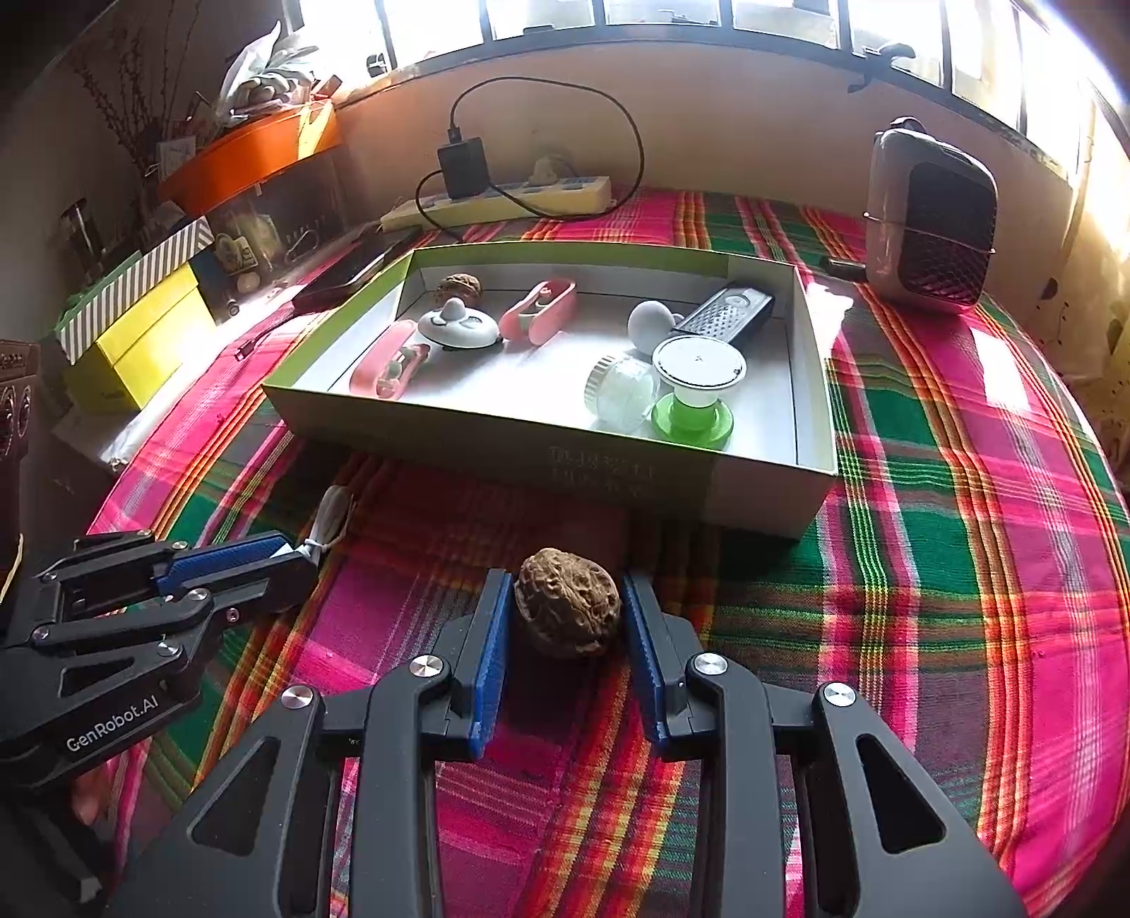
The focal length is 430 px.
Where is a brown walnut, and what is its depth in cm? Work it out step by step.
Pixel: (568, 611)
Edge pixels: (567, 552), (567, 658)
Size in the image = 658 - 552 = 106 px
Physical size ≈ 2.7 cm
Depth = focal length · physical size / size in the image = 430 · 2.7 / 106 = 11.0 cm
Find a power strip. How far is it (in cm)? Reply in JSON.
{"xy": [494, 200], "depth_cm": 37.5}
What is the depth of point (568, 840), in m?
0.084
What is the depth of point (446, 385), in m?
0.205
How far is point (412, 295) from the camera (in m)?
0.266
